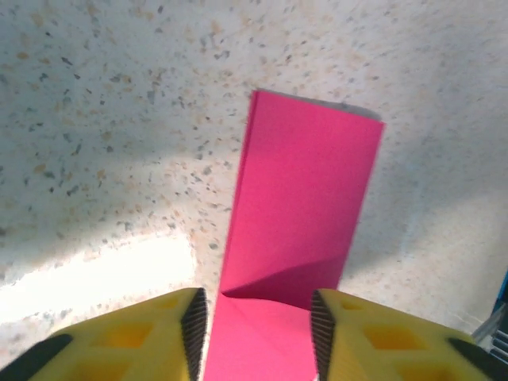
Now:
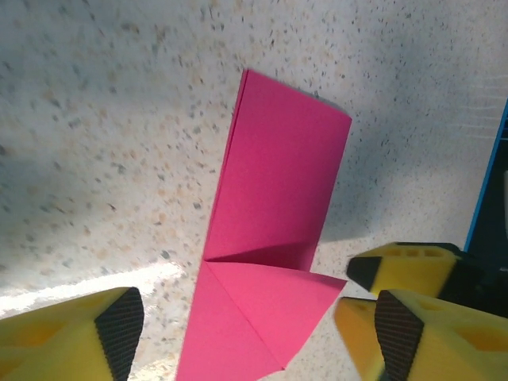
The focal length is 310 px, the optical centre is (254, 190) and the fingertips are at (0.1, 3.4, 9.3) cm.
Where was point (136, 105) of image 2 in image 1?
[137, 158]
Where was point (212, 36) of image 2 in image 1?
[216, 66]
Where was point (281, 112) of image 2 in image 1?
[301, 132]
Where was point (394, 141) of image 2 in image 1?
[439, 137]
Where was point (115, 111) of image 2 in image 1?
[114, 170]
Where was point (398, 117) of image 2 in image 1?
[445, 110]
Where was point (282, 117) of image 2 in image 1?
[304, 137]
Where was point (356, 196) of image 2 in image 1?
[393, 203]
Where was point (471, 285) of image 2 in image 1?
out of view
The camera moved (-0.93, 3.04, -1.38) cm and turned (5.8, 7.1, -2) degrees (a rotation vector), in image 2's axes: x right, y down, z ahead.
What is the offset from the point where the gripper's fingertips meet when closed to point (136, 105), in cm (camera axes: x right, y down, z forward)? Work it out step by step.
Match in image 1: (137, 158)
Lens distortion: small
Without the rotation = (137, 158) rotated by (-5.8, -7.1, 2) degrees = (92, 184)
Shift in y = 184 - 105 = 79 px
Pixels from centre = 184 - 190 = -6 px
Depth = (focal length * move down - pixels from centre * move ahead) / shift = (310 * 3.04 - (-6) * (-1.38)) / 79 = (942.4 - 8.28) / 79 = 934.12 / 79 = 11.8 cm
Right of the camera = (x - centre x) * depth / focal length = (136 - 254) * 11.8 / 310 = -4.5 cm
Down from the camera = (y - centre y) * depth / focal length = (105 - 190) * 11.8 / 310 = -3.2 cm
From the fingertips = (right, down, depth) - fingertips = (-4.5, -3.2, 11.8) - (0.1, 3.4, 9.3) = (-4.6, -6.6, 2.5) cm
Between the fingers? no
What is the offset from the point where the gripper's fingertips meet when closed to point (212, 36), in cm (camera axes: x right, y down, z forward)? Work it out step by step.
Match in image 1: (216, 66)
Lens distortion: small
Without the rotation = (216, 66) rotated by (-5.8, -7.1, 2) degrees = (182, 97)
Shift in y = 97 - 36 = 61 px
Pixels from centre = 97 - 190 = -93 px
Depth = (focal length * move down - pixels from centre * move ahead) / shift = (310 * 3.04 - (-93) * (-1.38)) / 61 = (942.4 - 128.34) / 61 = 814.06 / 61 = 13.3 cm
Right of the camera = (x - centre x) * depth / focal length = (212 - 254) * 13.3 / 310 = -1.8 cm
Down from the camera = (y - centre y) * depth / focal length = (36 - 190) * 13.3 / 310 = -6.6 cm
From the fingertips = (right, down, depth) - fingertips = (-1.8, -6.6, 13.3) - (0.1, 3.4, 9.3) = (-1.9, -10.0, 4.0) cm
Between the fingers? no
